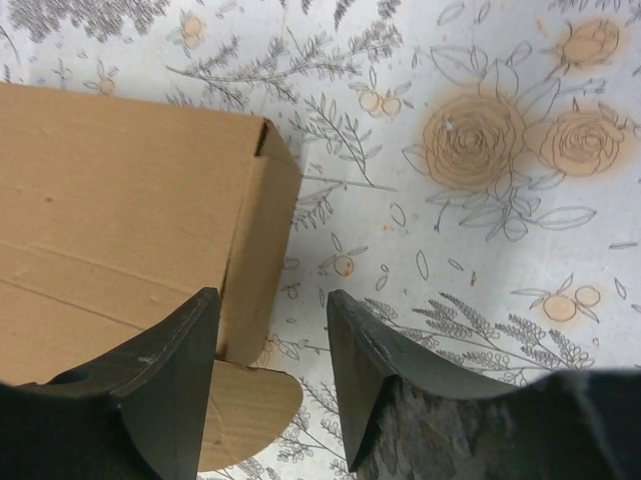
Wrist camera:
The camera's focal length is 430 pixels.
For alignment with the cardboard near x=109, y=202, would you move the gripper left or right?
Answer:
Confirmed: left.
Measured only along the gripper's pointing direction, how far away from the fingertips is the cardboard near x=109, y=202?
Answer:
About 4.7 centimeters.
